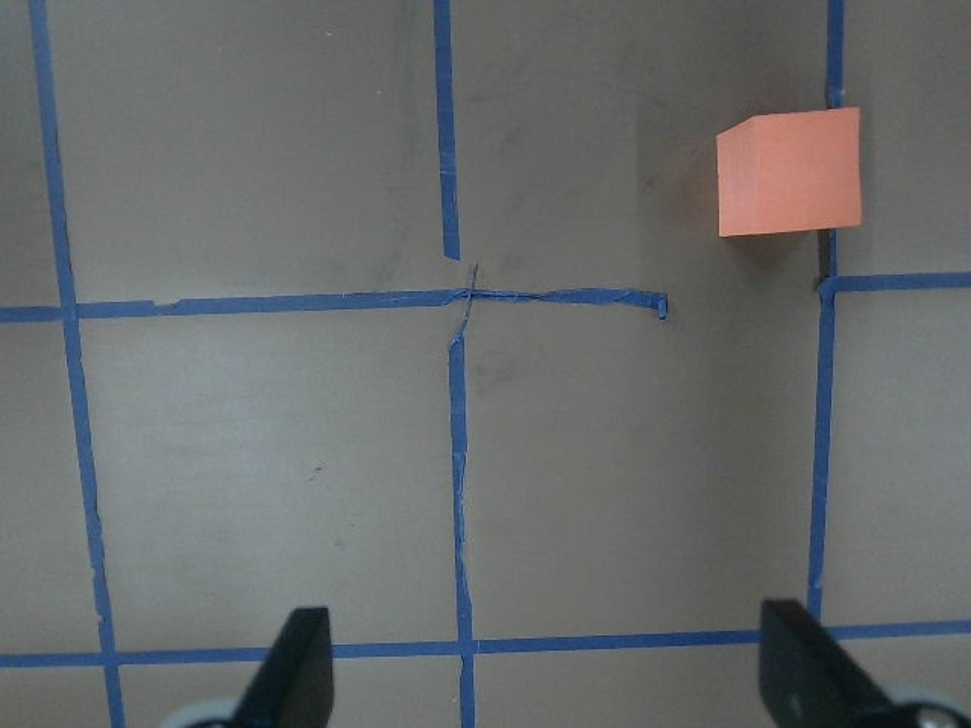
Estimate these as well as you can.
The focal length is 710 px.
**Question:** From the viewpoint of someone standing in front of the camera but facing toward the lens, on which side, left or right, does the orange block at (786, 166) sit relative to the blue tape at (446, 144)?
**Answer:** left

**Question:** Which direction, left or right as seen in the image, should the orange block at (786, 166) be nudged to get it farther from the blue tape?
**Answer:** right

